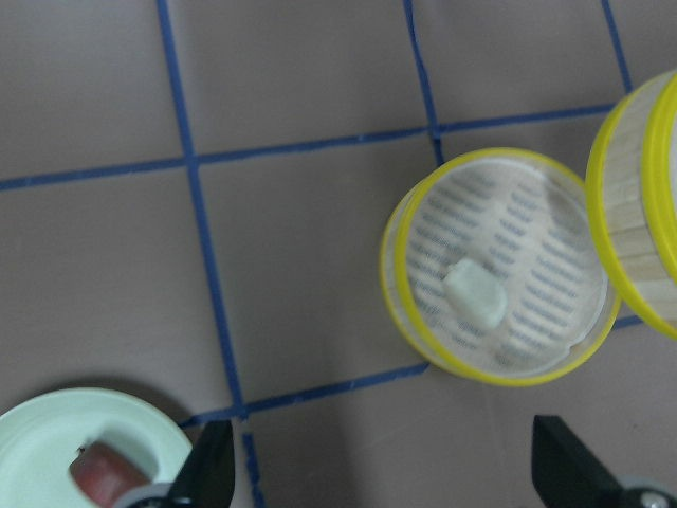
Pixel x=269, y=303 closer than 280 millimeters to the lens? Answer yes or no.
no

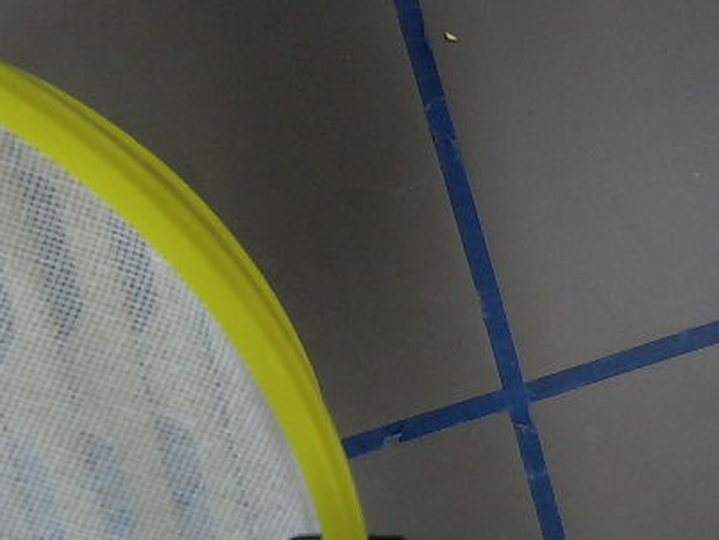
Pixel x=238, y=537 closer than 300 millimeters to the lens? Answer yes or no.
yes

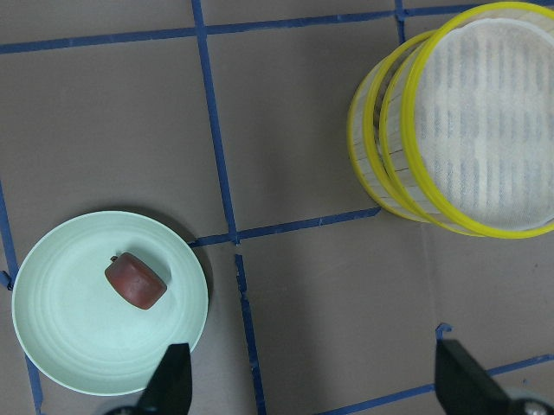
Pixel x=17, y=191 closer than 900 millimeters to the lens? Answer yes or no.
yes

